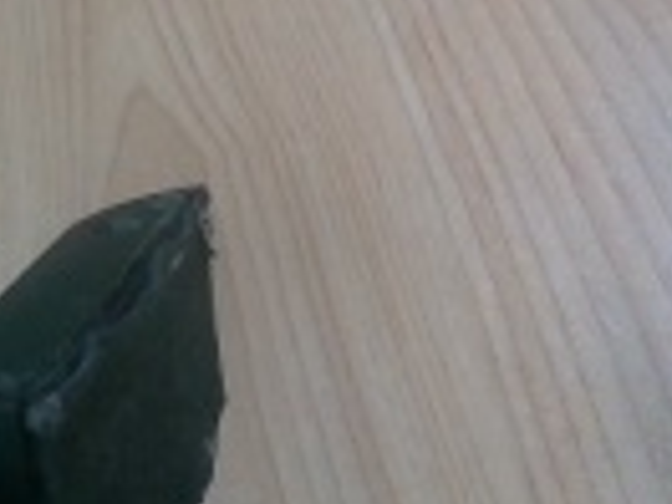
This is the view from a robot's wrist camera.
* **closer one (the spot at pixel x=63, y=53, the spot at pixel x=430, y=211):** the spot at pixel x=430, y=211
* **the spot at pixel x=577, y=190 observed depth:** 8 in
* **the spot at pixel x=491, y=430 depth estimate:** 7 in
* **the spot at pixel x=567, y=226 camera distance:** 8 in
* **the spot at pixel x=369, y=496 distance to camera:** 7 in
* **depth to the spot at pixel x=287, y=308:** 8 in
